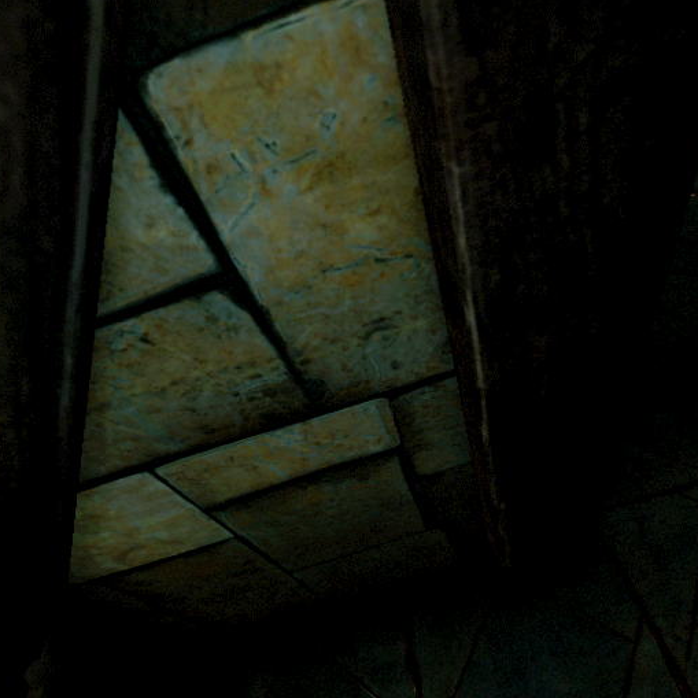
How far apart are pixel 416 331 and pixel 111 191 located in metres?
0.54

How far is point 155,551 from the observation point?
4.23ft

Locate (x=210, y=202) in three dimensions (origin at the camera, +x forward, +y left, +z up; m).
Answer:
(0.59, 0.19, 0.20)

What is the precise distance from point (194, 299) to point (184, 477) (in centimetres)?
53

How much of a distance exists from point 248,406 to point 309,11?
26.6 inches

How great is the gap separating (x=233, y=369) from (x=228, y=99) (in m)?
0.46

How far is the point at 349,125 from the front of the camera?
0.54 meters

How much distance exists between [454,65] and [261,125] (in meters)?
0.24

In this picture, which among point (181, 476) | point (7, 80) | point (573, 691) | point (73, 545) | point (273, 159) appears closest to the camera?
point (7, 80)

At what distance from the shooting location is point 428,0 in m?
0.39

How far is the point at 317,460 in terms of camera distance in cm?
109

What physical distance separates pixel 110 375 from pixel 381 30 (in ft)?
2.23

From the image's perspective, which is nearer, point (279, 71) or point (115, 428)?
point (279, 71)

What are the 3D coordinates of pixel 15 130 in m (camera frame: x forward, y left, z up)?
(0.47, 0.36, 0.23)

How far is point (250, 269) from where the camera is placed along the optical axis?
671 millimetres

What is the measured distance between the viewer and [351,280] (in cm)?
72

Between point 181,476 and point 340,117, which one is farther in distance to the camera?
point 181,476

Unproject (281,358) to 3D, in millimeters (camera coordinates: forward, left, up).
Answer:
(821, 124, -16)

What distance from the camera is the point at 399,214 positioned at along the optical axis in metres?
0.64

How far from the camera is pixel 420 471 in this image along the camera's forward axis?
1223 mm

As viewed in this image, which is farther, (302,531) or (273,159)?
(302,531)

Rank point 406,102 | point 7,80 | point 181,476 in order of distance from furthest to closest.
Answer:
1. point 181,476
2. point 406,102
3. point 7,80

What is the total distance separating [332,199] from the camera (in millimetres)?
611
